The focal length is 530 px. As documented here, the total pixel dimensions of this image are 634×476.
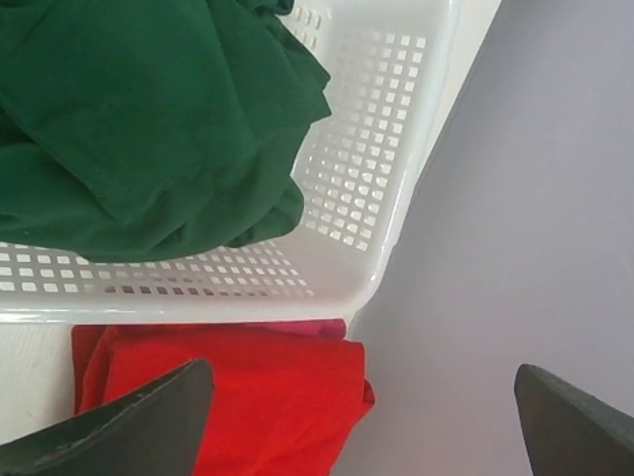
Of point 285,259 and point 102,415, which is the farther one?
point 285,259

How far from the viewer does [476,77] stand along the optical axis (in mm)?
565

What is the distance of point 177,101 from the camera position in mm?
289

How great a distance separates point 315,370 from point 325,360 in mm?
12

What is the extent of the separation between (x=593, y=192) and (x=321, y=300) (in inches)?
10.04

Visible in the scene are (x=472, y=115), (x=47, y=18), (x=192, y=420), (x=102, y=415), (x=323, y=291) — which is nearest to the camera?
(x=102, y=415)

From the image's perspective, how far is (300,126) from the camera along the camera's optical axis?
0.363 m

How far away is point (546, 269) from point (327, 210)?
0.201 m

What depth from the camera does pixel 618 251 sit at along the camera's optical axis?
16.43 inches

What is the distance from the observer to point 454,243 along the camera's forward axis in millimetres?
531

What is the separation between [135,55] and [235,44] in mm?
65

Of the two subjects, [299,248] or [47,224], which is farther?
[299,248]

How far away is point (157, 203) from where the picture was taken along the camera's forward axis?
0.300 m

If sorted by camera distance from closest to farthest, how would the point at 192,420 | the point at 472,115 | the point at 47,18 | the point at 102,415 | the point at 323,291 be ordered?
the point at 102,415
the point at 192,420
the point at 47,18
the point at 323,291
the point at 472,115

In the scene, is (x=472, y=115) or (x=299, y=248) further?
(x=472, y=115)

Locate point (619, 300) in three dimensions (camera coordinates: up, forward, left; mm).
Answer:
(-49, 406, -239)

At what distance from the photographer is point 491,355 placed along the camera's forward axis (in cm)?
47.1

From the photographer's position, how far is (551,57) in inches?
20.00

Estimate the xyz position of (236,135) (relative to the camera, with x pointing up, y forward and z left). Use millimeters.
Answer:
(60, 323, 47)

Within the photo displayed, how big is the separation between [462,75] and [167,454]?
1.622ft

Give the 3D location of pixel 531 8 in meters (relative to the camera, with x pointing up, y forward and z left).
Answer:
(0.230, 0.537, -0.215)

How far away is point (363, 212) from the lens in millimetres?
402

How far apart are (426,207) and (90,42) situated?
1.275 ft
